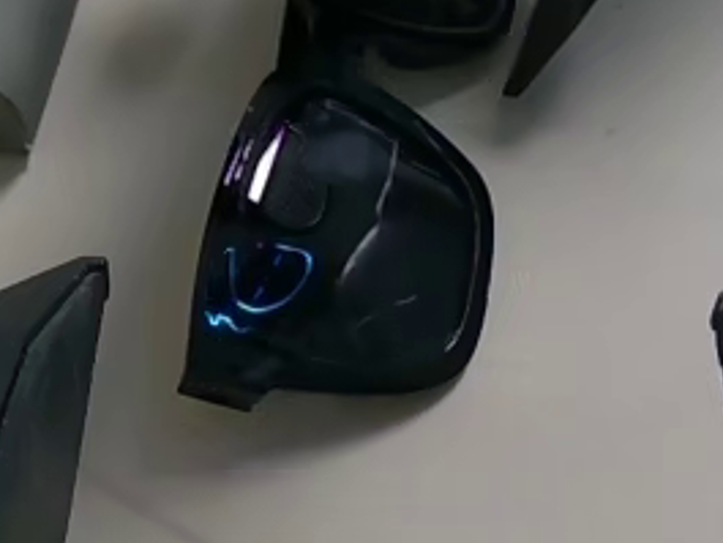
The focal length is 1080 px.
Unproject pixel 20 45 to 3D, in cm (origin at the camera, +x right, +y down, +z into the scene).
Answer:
(-6.9, -4.6, 21.2)

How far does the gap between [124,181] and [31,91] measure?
0.086ft

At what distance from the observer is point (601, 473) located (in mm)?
187

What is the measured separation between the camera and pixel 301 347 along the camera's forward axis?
0.183m

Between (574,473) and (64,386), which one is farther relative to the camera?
(574,473)

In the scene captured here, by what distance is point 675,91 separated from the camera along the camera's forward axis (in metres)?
0.229

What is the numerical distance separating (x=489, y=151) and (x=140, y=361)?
0.270 ft

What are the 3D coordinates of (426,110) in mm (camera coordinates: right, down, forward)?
(13, -34, 227)

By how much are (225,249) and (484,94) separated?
0.247 ft

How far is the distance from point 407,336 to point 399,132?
40mm

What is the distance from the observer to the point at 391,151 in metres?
0.200

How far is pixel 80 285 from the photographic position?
4.50 inches

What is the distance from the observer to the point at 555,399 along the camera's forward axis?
0.194 meters

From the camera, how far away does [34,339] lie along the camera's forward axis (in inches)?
3.94

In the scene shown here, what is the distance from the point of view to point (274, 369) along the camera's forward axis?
183 millimetres

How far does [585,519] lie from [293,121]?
0.283 feet

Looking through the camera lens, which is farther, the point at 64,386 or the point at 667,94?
the point at 667,94

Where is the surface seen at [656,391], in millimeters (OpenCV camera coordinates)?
(52, 21, 195)

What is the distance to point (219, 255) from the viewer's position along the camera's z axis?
0.183 m

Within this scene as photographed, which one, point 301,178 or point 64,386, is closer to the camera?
point 64,386
